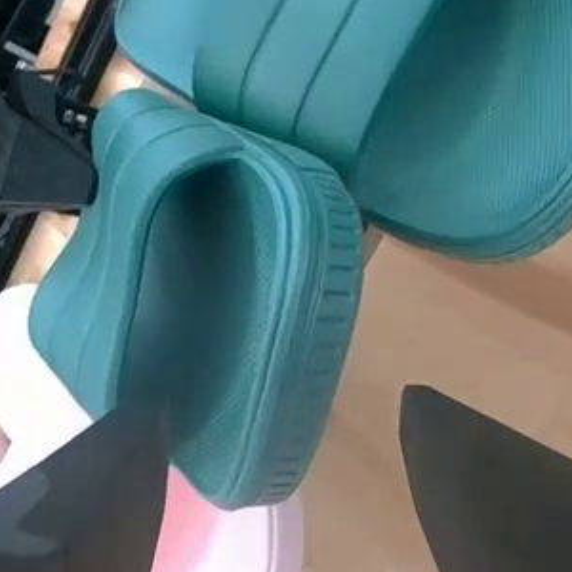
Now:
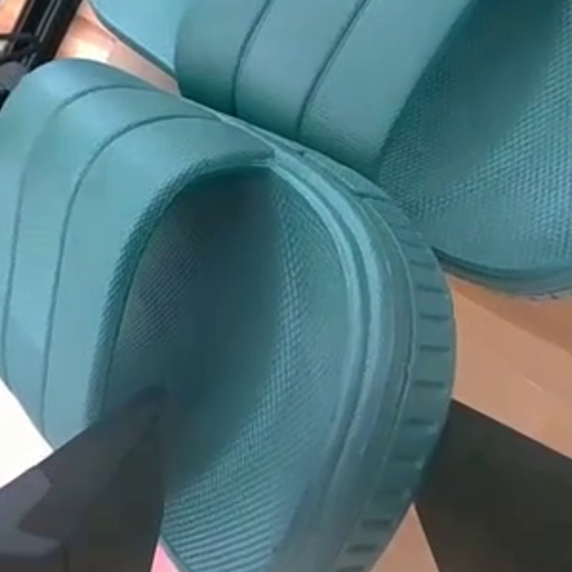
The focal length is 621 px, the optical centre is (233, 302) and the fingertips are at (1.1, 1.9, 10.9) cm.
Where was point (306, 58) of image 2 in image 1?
[299, 72]
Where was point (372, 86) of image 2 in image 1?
[350, 88]
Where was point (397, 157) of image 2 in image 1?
[380, 150]
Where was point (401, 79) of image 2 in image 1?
[375, 79]
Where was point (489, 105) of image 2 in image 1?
[457, 104]
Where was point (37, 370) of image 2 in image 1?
[77, 354]
